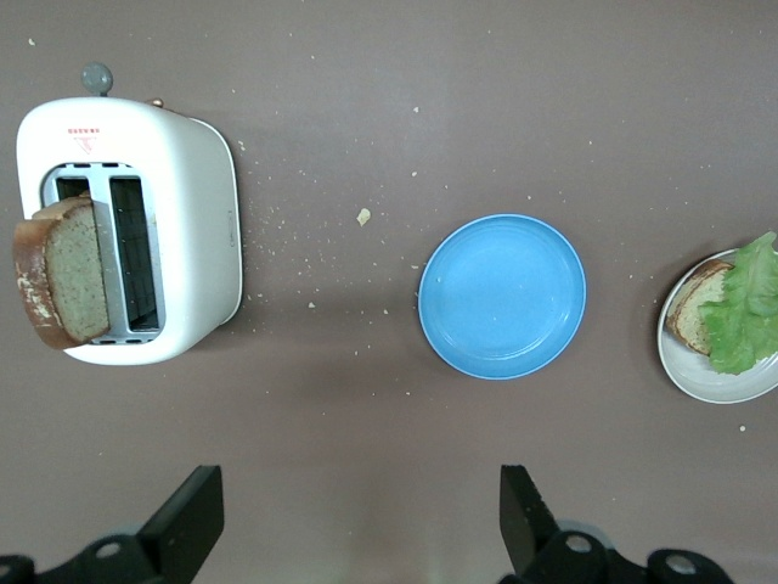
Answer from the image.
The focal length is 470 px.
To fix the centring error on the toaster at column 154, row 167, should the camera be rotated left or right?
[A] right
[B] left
B
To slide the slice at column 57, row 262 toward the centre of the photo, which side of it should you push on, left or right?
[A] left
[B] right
A
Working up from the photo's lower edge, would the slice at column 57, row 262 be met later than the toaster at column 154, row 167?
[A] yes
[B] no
B
